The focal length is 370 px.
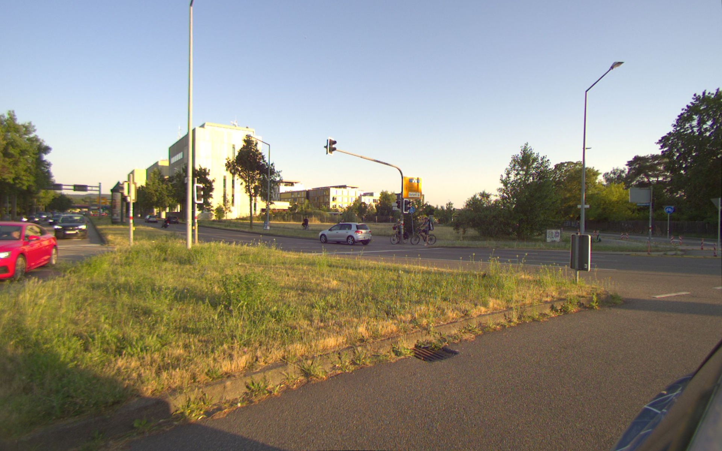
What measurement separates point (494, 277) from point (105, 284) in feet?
25.2

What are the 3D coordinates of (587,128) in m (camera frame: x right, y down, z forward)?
(14.25, -5.47, 22.96)

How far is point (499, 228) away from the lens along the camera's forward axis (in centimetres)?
3231

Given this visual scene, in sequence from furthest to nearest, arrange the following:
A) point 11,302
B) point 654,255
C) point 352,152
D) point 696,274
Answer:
point 352,152 > point 654,255 > point 696,274 > point 11,302

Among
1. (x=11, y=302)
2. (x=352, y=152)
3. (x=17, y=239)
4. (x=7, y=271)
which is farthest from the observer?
(x=352, y=152)

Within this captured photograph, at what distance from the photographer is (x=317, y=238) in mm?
30814

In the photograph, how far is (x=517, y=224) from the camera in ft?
104

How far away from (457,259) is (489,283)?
7720 mm

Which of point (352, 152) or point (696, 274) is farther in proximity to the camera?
point (352, 152)

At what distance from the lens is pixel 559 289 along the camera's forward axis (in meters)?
7.22

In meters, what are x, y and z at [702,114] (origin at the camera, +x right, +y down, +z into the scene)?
(45.92, -13.63, 49.51)

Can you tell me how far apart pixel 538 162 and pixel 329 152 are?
18701mm

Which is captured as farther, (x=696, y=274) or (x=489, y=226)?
(x=489, y=226)

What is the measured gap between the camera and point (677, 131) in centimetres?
5625

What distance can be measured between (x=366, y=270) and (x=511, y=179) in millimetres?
26756

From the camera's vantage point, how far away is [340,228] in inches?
1029

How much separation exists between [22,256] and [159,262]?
9.74 ft

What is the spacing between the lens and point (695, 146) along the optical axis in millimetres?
54040

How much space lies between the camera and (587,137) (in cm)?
2301

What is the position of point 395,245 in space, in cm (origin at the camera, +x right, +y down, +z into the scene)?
(258, 154, 2470)

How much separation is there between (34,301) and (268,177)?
136ft

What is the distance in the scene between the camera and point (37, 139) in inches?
1866

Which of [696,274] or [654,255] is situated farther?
[654,255]
